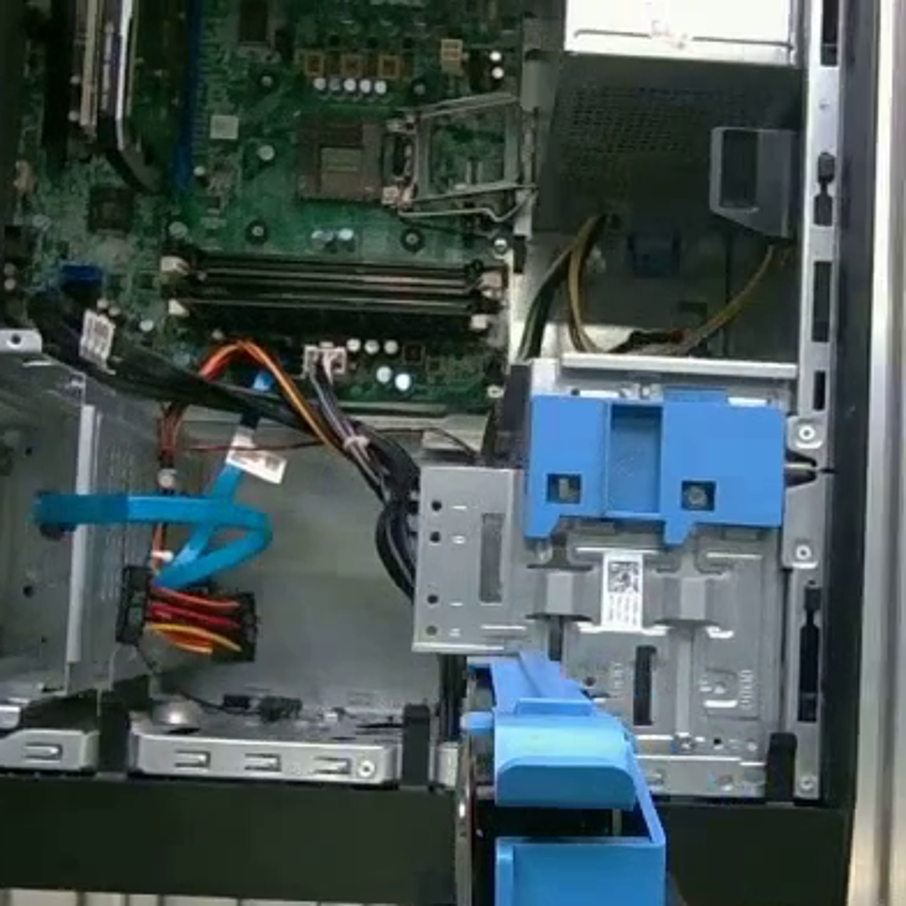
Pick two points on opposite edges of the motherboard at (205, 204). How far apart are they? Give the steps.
Real size ≈ 24.6 cm
Edges: (15, 204), (523, 204)
Size in the image = 523 - 15 = 508 px
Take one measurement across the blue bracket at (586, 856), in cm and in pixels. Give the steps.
Real size ≈ 2.0 cm
Edges: (498, 864), (663, 850)
Size in the image = sqrt((663 - 498)^2 + (864 - 850)^2) = 166 px
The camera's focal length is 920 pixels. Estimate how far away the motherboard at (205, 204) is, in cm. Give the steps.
Distance = focal length * real size / size in the image = 920 * 24.6 / 508 = 44.6 cm
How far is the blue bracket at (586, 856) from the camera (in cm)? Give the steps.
Distance = focal length * real size / size in the image = 920 * 2.0 / 166 = 11.1 cm
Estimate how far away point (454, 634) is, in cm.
29.5
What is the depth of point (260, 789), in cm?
28.2
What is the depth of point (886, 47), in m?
0.473
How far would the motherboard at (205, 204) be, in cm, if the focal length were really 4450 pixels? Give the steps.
Distance = focal length * real size / size in the image = 4450 * 24.6 / 508 = 215.5 cm
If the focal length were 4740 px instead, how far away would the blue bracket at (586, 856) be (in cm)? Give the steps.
Distance = focal length * real size / size in the image = 4740 * 2.0 / 166 = 57.1 cm
